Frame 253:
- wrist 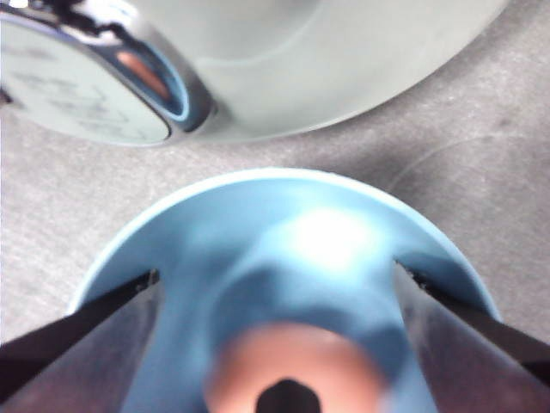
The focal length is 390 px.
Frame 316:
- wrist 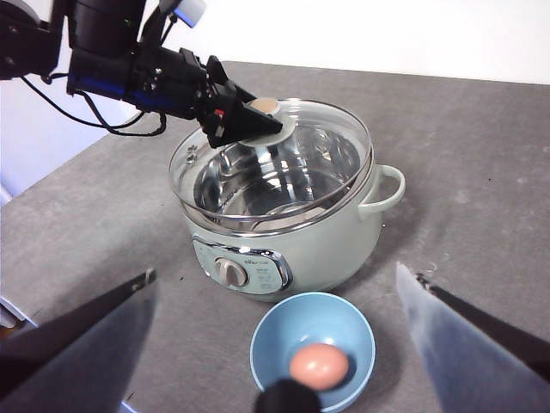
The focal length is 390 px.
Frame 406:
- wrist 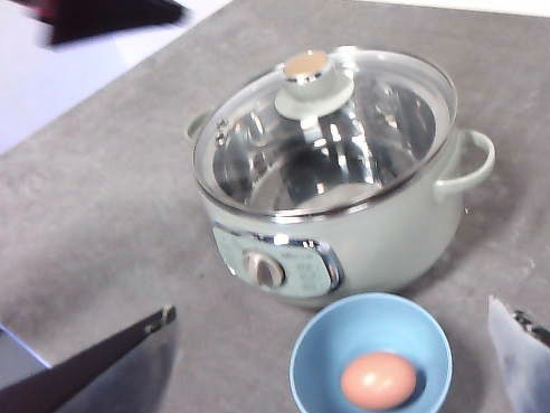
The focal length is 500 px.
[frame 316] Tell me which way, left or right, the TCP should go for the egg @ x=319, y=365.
My answer: right.
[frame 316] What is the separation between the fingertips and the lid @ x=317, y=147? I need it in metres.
approx 0.406 m
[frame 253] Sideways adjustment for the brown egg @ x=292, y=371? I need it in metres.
Maybe 0.003 m to the right.
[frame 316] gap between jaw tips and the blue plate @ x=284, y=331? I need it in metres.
Distance is 0.304 m.
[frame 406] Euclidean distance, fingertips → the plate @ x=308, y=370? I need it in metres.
Something like 0.281 m.
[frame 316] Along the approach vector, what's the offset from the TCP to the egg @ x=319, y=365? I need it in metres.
0.177 m or so.
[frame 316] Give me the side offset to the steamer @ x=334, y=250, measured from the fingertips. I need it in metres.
Looks like 0.057 m to the right.
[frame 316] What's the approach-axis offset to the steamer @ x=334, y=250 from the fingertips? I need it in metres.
0.251 m.
